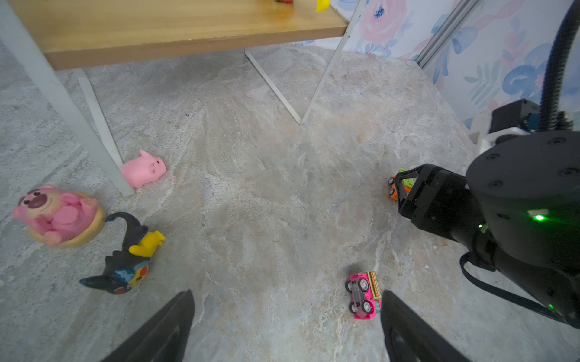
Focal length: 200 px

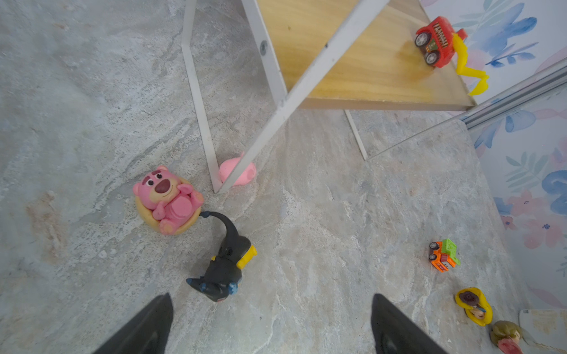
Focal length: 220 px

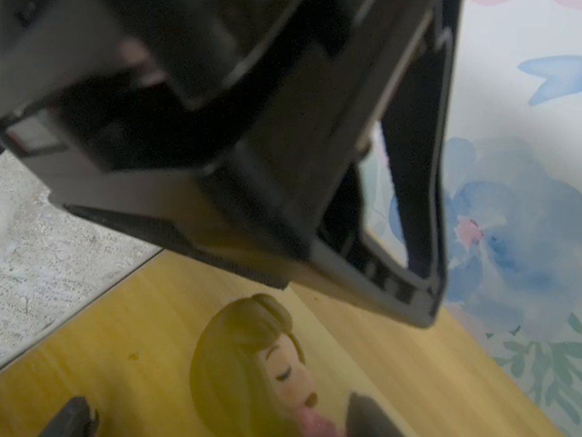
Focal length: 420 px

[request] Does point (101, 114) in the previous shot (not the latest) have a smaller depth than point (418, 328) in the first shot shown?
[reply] no
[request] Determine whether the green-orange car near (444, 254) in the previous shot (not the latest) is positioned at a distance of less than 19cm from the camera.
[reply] no
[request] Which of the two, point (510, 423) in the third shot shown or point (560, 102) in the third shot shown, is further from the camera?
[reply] point (560, 102) in the third shot shown
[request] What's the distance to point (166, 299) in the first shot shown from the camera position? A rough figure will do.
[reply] 21cm
